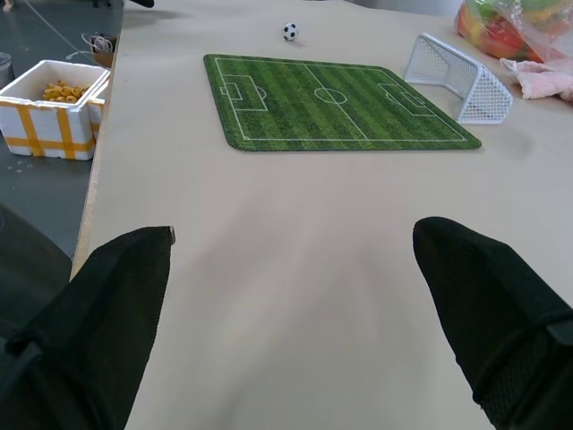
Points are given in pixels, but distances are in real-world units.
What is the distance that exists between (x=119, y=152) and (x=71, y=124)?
4.234ft

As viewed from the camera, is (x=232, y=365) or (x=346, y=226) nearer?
(x=232, y=365)

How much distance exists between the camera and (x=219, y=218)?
19.6 cm

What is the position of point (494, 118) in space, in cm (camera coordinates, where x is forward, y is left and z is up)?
(36.7, -22.4, 10.1)

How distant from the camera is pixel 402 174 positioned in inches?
10.28

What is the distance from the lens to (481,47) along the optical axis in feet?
2.125

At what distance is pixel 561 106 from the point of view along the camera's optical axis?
462 mm

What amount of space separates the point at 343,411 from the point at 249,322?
0.049 meters

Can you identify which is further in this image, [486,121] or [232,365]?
[486,121]

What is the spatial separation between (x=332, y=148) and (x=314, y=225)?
94mm

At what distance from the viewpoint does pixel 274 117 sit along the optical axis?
0.299 meters

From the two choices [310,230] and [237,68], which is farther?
[237,68]

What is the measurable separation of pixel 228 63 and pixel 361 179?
22.3cm

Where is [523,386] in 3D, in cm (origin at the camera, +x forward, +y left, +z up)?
(6.1, -4.3, -3.0)

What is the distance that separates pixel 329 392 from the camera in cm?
13.0

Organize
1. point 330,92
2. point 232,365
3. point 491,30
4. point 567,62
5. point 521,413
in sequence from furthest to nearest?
point 491,30 → point 567,62 → point 330,92 → point 232,365 → point 521,413

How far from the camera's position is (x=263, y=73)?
37.3cm

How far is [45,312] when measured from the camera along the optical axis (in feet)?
0.198

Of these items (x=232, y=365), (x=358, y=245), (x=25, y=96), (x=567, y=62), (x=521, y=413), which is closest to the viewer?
(x=521, y=413)

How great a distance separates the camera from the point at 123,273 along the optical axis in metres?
0.071

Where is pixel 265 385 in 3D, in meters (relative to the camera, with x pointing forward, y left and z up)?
(0.129, 0.006, -0.063)

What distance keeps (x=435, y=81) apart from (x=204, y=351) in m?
0.441

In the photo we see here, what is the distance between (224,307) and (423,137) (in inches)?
9.75
